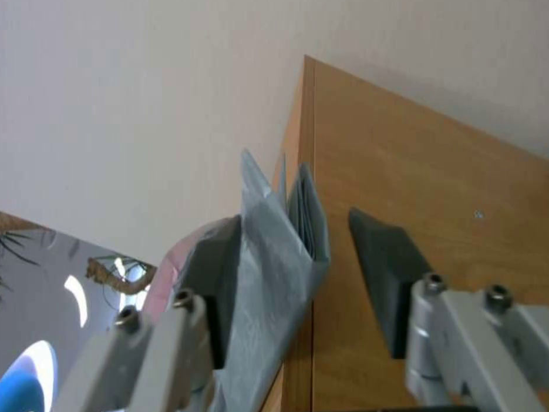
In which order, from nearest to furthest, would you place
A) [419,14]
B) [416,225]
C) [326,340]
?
[326,340] → [416,225] → [419,14]

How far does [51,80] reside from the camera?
41.7 cm

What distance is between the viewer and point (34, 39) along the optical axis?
1.282 feet

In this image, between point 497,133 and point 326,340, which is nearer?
point 326,340

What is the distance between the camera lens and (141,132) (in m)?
0.44

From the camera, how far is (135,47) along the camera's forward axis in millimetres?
383

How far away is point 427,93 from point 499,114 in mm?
103

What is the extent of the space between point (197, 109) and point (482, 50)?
0.38 m

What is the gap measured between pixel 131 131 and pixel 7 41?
0.18 metres

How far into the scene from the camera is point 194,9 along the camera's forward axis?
35.4 cm

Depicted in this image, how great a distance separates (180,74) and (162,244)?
262 millimetres

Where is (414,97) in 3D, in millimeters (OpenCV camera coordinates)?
(189, -109, 379)

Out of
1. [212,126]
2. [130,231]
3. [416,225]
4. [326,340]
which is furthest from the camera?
[130,231]

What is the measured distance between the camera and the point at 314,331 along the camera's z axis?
0.14 m

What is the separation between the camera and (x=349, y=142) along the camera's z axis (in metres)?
0.26

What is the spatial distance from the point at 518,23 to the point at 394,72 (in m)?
0.14

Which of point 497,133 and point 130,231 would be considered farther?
point 130,231

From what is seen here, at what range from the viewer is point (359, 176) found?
8.91 inches

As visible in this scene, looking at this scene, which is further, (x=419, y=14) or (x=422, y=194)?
(x=419, y=14)

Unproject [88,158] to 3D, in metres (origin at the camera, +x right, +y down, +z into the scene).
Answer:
(-0.310, -0.060, 0.475)

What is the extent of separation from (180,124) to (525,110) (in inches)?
18.89

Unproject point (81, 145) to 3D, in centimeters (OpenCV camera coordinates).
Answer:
(-31.5, -7.4, 46.5)

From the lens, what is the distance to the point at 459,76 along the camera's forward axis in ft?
1.19
